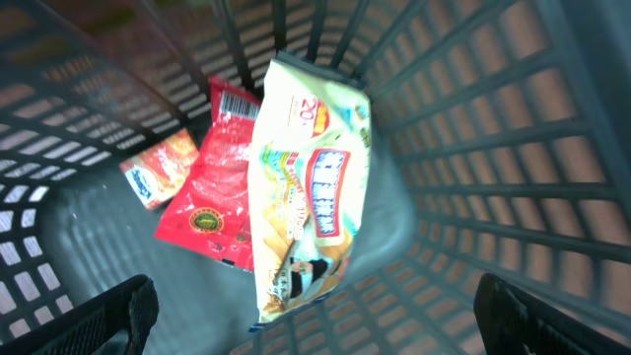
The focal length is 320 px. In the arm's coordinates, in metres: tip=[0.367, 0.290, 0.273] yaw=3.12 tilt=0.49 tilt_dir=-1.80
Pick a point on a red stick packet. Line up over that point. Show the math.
Red stick packet: pixel (204, 222)
Where the gripper would land: (292, 224)
Error right in the image ≈ -0.075 m
Error up in the image ≈ -0.002 m
Image right, in the arm's axes = (cos(yaw), sin(yaw)) = (cos(3.12), sin(3.12)) = (-1.000, 0.022)
Image up, in the arm's axes = (-sin(yaw), cos(yaw)) = (-0.022, -1.000)
Move = error right × image right + error up × image up = -0.075 × (-1.000, 0.022) + (-0.002) × (-0.022, -1.000) = (0.075, 0.000) m
Target = tip + move = (0.367, 0.290) + (0.075, 0.000) = (0.442, 0.290) m
Distance to move = √(0.075² + 0.000²) = 0.075 m
Lined up before the move (within 0.02 m)? 0.075 ≥ 0.02, so no
